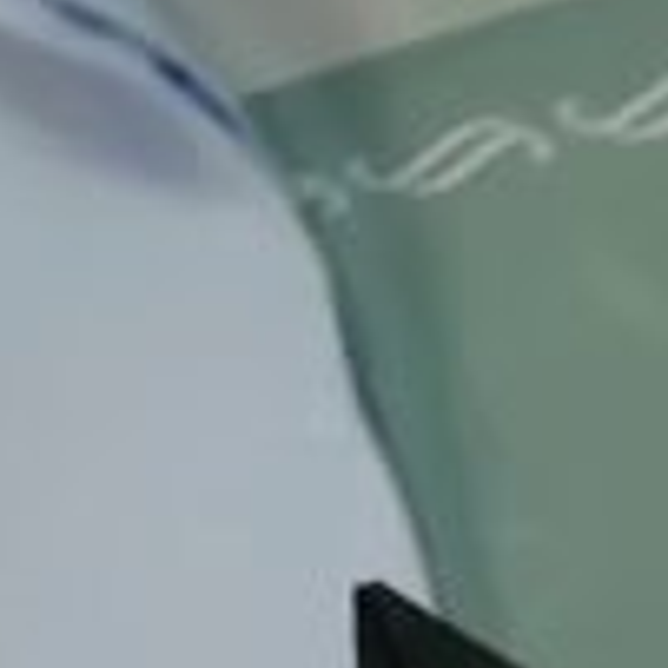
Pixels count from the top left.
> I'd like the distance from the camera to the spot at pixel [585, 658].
Its depth is about 26.1 cm.
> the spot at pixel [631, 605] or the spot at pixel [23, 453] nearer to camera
The spot at pixel [631, 605] sits closer.
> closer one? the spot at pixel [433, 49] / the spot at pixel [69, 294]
the spot at pixel [433, 49]
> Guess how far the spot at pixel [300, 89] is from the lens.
Close to 25.4 cm.
